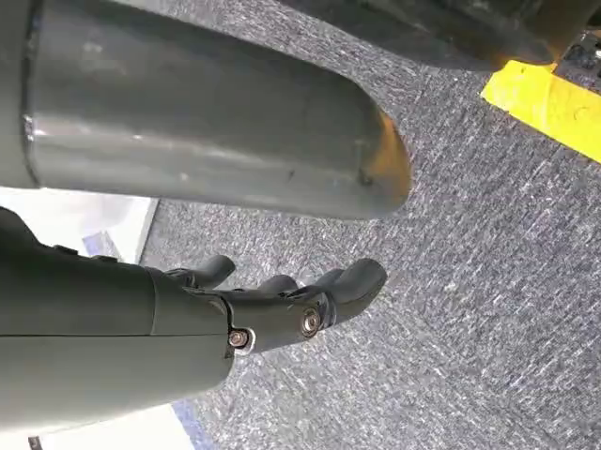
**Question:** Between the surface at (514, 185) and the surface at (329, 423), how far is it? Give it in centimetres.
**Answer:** 54.8

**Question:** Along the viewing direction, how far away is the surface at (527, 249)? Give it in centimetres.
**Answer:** 53.3

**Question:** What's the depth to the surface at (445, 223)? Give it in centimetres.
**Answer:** 60.4

